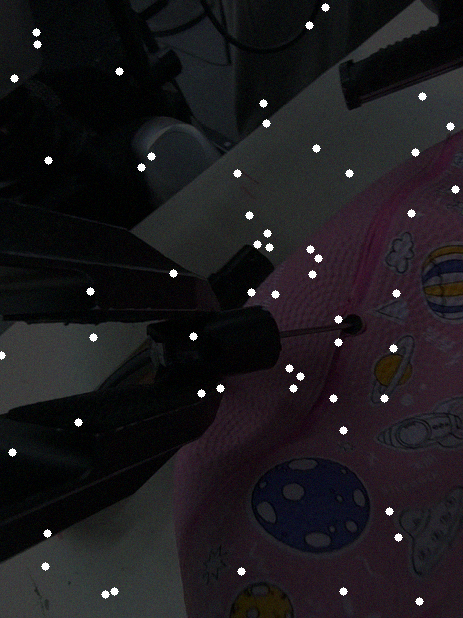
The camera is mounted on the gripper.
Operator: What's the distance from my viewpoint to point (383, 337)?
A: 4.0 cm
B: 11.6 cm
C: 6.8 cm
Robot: B
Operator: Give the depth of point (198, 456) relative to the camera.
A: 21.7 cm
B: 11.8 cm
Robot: B
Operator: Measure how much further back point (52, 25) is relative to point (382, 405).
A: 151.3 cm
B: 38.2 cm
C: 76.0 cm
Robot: B
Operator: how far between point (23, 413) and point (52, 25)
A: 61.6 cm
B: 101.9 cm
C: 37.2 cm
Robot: A
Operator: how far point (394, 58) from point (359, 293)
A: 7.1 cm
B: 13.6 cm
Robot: A
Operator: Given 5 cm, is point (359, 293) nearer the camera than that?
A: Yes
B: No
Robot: B
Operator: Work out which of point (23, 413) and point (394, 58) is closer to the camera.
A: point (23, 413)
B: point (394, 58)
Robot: A
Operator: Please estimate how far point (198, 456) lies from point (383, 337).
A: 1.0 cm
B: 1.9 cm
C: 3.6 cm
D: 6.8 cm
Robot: D
